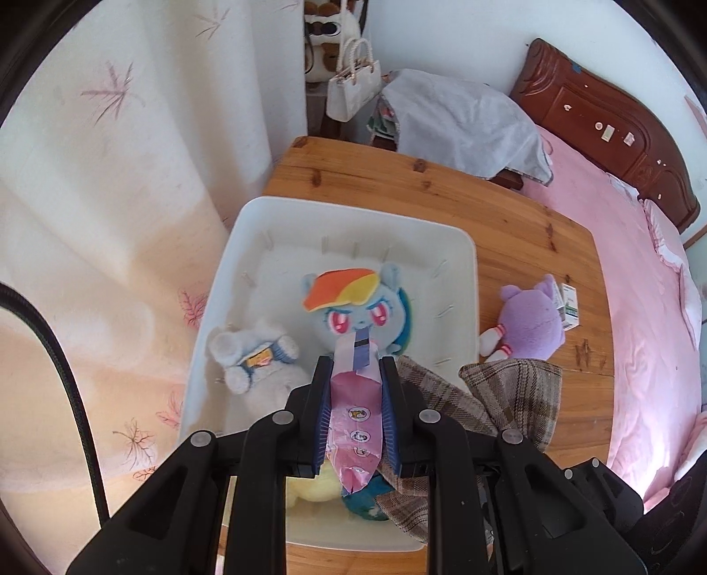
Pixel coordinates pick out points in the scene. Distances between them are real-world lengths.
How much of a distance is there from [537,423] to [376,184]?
36.3 cm

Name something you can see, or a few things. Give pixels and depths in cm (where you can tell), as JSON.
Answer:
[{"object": "white plush", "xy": [261, 358]}, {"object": "pink packet", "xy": [355, 411], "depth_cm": 9.9}, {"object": "pink bed", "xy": [640, 288]}, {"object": "grey cover", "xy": [464, 119]}, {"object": "white bin", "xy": [248, 230]}, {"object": "rainbow-maned blue pony plush", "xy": [353, 304], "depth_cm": 23.2}]

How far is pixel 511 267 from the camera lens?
353mm

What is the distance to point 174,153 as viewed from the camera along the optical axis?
234 mm

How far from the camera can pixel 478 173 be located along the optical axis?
0.615 metres

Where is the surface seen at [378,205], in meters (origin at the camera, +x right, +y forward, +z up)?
(0.035, 0.361, 0.124)

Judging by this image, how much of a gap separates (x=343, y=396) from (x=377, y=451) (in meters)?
0.028

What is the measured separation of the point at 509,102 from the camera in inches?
27.62

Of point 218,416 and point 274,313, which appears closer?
point 218,416

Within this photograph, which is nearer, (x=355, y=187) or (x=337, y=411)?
(x=337, y=411)

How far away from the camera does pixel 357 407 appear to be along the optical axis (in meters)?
0.099

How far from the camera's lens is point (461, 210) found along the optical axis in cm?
38.1

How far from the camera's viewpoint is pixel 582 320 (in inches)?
13.14

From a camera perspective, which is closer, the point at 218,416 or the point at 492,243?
the point at 218,416

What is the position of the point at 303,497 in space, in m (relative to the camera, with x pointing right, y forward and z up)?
(-0.039, 0.171, -0.162)

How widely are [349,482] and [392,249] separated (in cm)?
24.5

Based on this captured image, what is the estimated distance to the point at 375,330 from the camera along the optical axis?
9.10 inches

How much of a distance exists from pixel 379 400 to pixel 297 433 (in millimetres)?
38
